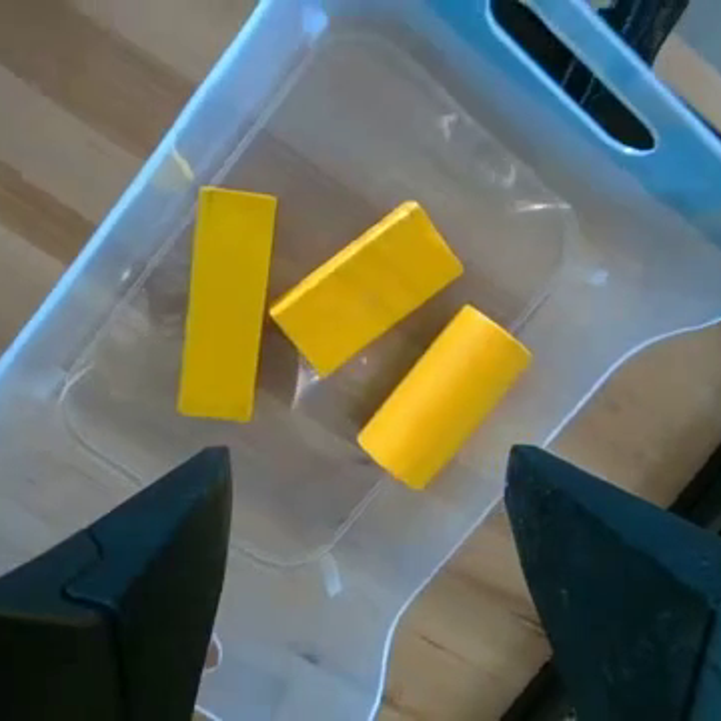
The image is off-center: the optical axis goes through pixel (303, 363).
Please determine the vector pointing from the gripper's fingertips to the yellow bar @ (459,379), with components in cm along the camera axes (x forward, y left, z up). [11.0, -3.8, 1.3]
